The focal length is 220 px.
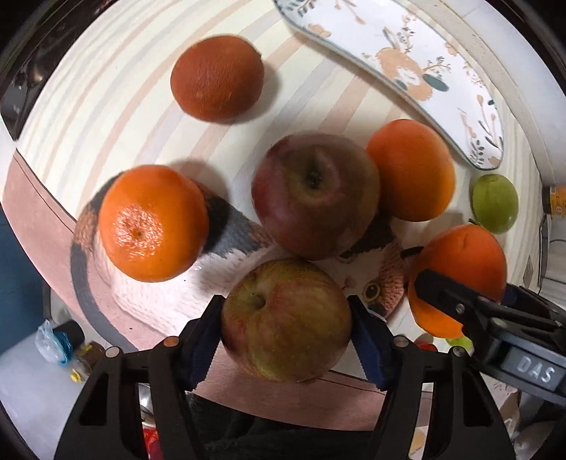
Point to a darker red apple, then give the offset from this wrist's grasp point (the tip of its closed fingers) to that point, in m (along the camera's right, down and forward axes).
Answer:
(315, 198), offset (0.012, -0.051, -0.045)

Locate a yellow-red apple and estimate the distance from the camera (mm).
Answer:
[287,318], 85 mm

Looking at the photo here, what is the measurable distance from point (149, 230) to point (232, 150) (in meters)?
0.075

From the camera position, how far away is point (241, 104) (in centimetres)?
10.2

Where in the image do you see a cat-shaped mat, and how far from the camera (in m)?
[152, 294], 0.133 m

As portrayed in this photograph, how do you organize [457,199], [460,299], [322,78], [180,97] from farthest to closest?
1. [457,199]
2. [322,78]
3. [180,97]
4. [460,299]

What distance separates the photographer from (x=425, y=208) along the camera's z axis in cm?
10.4

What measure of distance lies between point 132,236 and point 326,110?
5.73 inches

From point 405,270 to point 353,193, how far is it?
10.7 cm

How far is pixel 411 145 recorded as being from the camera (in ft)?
0.305

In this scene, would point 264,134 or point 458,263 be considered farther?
point 264,134

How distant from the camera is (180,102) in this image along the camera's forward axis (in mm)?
93

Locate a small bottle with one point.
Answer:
(557, 200)

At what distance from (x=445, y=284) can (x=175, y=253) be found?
124 mm

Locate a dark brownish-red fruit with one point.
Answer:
(218,78)

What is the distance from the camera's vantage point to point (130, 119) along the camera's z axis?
0.116m

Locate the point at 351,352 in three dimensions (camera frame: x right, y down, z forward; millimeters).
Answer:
(56, 94, 158)

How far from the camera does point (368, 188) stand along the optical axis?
8.8 cm

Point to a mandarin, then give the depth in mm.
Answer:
(152,223), 86 mm

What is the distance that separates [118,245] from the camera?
0.277 feet

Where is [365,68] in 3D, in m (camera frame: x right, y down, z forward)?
(0.064, -0.137, 0.124)

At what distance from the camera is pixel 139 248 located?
0.087m

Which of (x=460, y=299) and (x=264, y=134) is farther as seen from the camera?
(x=264, y=134)
